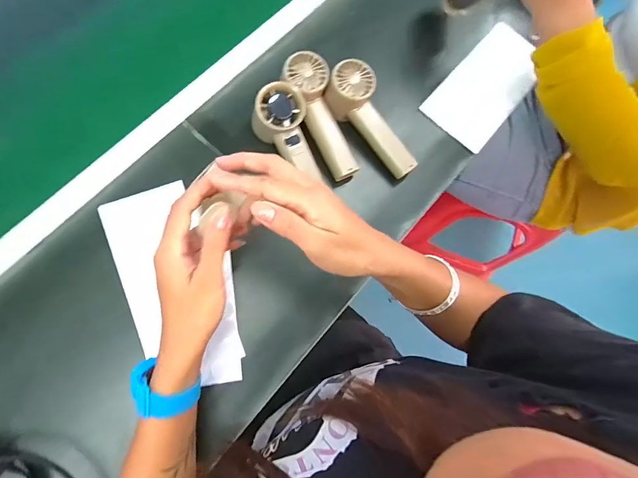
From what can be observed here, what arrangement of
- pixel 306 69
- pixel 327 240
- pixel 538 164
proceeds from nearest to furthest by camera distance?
pixel 327 240 < pixel 306 69 < pixel 538 164

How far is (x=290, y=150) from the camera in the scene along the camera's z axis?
441mm

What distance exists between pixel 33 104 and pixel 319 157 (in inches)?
17.31

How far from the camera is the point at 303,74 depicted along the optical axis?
44.4 centimetres

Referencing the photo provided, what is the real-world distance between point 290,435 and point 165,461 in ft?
0.345

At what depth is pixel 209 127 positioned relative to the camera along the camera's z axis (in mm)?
460

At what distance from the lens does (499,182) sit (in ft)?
2.307

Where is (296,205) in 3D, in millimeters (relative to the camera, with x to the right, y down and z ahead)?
(-19, -25, 281)

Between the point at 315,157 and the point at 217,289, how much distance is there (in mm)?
235

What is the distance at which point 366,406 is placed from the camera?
290 mm

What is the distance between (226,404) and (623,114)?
0.590 metres

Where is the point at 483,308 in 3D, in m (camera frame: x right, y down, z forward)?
(0.158, 0.068, 0.382)

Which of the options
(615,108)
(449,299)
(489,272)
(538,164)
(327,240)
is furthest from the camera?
(489,272)

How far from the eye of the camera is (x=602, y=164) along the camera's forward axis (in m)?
0.548

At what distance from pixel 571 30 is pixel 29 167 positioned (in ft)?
2.403

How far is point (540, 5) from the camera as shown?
1.561 feet

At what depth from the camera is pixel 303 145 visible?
446 mm

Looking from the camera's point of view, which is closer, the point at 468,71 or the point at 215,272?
the point at 215,272

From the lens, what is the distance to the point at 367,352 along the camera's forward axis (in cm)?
54.5

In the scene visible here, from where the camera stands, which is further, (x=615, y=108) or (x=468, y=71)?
(x=468, y=71)

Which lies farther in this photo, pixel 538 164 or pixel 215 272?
pixel 538 164

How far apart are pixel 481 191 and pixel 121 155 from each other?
61.9 centimetres

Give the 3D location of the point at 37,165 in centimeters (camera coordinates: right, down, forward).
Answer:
(-42.0, -11.0, 50.6)
